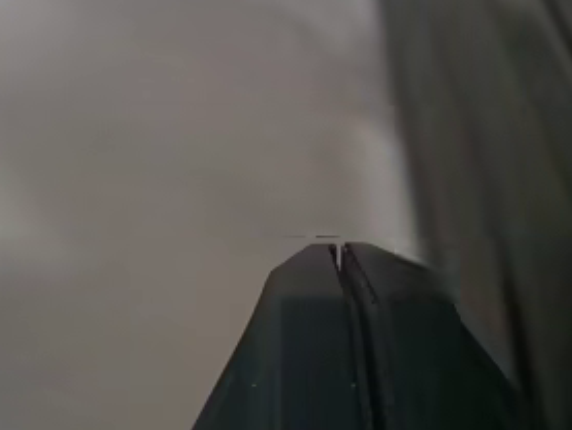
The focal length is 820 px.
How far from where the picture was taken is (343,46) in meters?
0.24

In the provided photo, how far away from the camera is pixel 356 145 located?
20.7cm

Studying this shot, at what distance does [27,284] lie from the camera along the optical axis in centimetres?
14.9

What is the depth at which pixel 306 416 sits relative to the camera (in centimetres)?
6.3

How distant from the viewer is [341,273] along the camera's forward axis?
0.257ft

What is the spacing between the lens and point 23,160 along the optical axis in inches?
6.72

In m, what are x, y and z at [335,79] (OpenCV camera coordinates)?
(0.013, -0.037, 0.224)

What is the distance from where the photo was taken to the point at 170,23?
8.65 inches

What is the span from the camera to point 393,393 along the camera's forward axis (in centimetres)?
6.5

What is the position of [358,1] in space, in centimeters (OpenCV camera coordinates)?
(2.2, -6.7, 25.6)

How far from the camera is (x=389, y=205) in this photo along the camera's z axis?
7.62 inches

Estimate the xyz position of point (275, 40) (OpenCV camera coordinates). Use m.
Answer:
(-0.003, -0.049, 0.229)
